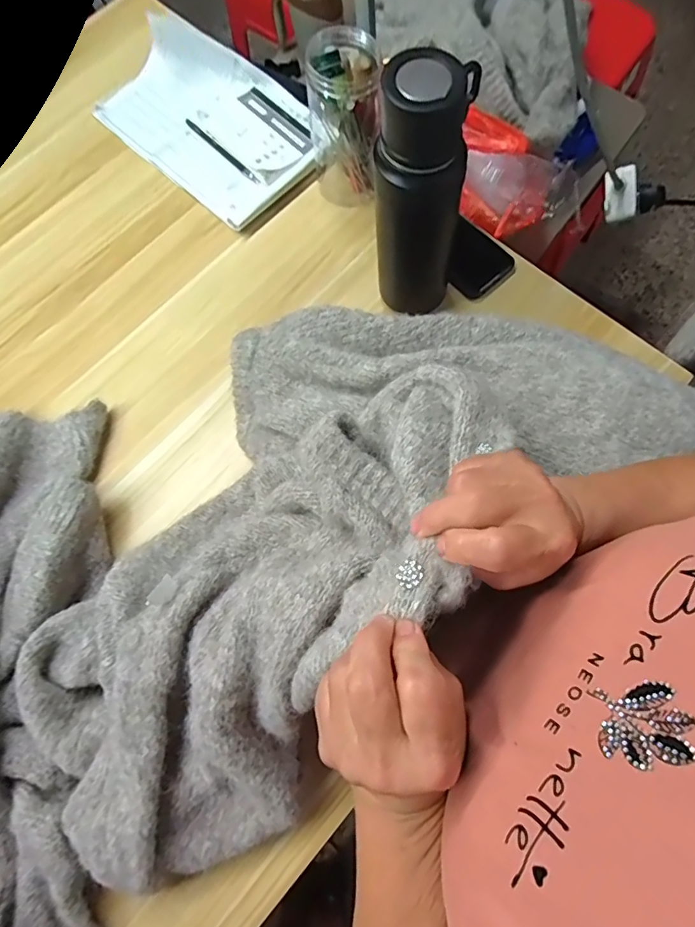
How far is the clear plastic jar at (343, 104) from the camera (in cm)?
56.9
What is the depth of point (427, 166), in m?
0.449
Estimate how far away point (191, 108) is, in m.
0.630
